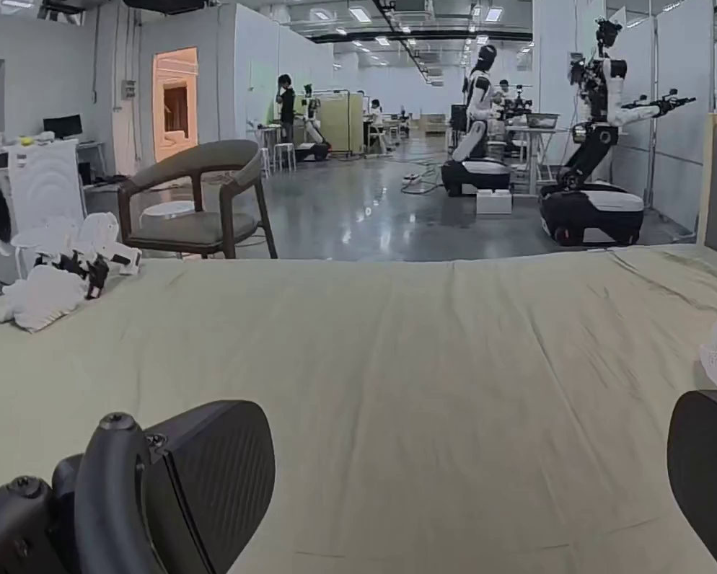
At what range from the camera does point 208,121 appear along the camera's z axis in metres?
6.768

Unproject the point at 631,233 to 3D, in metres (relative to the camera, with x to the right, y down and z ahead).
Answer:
(1.744, -0.294, 2.215)

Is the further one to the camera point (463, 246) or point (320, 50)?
point (320, 50)

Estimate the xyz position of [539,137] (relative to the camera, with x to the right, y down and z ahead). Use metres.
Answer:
(1.867, -1.556, 3.775)

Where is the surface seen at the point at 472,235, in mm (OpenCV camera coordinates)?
(815, -364, 2843)

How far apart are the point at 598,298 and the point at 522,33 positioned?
7548 millimetres

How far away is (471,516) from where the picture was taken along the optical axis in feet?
1.167

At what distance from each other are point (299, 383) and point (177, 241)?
3.637 feet

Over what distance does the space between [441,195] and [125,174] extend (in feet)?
19.706

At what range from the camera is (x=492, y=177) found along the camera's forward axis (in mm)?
3694

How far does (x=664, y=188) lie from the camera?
8.314 ft

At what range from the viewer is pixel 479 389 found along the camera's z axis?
53.6 cm

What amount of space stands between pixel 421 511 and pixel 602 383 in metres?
0.307

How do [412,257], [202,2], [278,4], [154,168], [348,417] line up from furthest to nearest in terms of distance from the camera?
[278,4] > [202,2] > [412,257] > [154,168] > [348,417]

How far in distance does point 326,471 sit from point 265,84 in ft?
25.719

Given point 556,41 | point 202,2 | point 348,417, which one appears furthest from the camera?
point 202,2

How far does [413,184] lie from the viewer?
4.730 meters

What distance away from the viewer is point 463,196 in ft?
13.090

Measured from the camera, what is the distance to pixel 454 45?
6.693 meters

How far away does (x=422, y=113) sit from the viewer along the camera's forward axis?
23.562 feet

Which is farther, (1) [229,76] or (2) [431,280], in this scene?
(1) [229,76]

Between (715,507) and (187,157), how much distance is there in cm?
207.8

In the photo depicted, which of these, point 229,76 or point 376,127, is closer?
point 229,76
